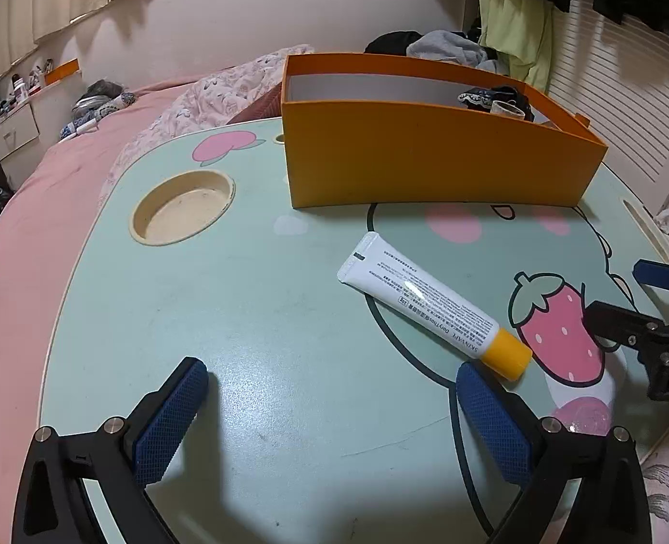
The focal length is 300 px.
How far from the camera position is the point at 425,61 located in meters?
0.204

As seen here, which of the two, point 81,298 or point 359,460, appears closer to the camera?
point 359,460

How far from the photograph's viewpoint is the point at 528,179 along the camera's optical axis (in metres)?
0.165

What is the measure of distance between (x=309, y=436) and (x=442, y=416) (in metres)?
0.052

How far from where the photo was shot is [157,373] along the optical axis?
0.109 m

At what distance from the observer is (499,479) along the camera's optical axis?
3.22 inches

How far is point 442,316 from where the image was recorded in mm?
114

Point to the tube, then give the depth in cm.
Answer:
(429, 304), 11.8 cm

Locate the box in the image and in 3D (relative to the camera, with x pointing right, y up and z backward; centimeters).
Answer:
(429, 161), at (5.4, 6.2, -15.3)

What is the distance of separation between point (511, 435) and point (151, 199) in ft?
0.818

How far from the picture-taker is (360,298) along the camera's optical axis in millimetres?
135

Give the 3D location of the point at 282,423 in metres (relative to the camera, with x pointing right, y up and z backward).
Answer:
(-0.020, -0.057, -0.100)

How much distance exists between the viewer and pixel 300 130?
0.132m

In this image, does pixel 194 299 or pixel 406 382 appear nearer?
pixel 406 382

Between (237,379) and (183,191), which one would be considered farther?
(183,191)

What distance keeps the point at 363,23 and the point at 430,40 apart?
1.077 feet

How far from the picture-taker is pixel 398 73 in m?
0.213

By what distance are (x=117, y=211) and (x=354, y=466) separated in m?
0.229

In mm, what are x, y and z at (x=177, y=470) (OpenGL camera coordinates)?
(-61, -77, -84)
